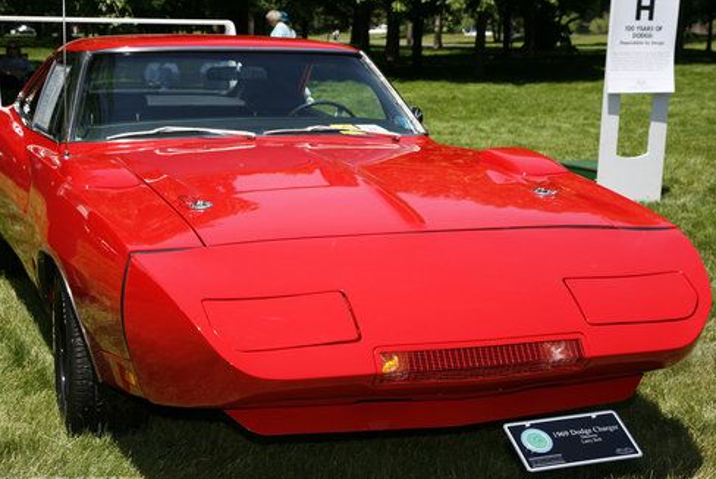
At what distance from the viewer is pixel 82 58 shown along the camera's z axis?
13.4 ft

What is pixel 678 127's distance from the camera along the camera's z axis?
593 inches

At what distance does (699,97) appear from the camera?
20.4 meters

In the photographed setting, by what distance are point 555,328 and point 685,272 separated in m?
0.58

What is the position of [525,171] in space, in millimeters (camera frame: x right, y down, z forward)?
(651, -264, 3610)

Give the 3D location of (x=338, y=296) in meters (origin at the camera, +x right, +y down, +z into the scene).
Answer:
(-0.05, 0.15, 2.52)

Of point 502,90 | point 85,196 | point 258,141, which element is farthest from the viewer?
point 502,90

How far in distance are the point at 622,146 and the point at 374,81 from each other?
29.8 feet

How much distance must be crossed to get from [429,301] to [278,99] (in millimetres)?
2005

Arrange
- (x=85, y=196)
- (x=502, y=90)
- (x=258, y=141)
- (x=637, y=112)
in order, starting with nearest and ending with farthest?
(x=85, y=196)
(x=258, y=141)
(x=637, y=112)
(x=502, y=90)

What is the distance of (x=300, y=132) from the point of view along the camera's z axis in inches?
161

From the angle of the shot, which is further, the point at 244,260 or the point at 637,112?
the point at 637,112

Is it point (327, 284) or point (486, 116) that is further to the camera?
point (486, 116)

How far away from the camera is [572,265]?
2765 millimetres

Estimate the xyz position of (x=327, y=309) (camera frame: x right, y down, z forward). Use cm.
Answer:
(-8, 19, 248)

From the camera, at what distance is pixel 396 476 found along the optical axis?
3.12 metres

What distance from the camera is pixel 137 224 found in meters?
2.73

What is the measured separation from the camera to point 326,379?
7.83 feet

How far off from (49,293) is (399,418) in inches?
63.6

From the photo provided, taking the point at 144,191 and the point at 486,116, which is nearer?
the point at 144,191

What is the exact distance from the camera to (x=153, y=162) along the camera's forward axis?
354cm

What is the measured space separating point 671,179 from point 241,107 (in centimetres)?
639

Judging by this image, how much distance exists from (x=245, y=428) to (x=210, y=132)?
5.52 feet
